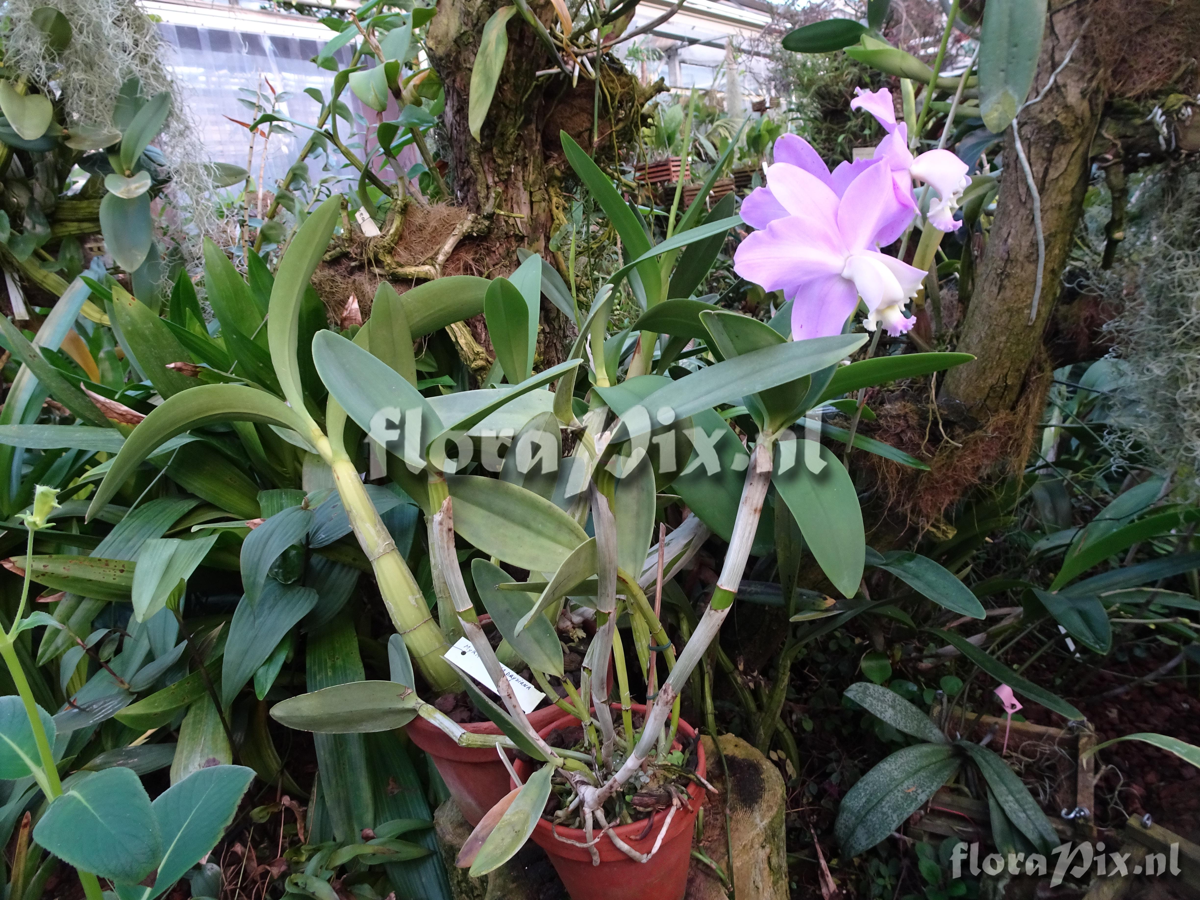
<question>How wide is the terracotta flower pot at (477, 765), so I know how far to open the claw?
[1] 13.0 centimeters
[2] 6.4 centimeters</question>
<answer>1</answer>
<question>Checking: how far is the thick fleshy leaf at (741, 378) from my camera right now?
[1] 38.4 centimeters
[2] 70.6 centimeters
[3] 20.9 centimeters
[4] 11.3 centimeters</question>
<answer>1</answer>
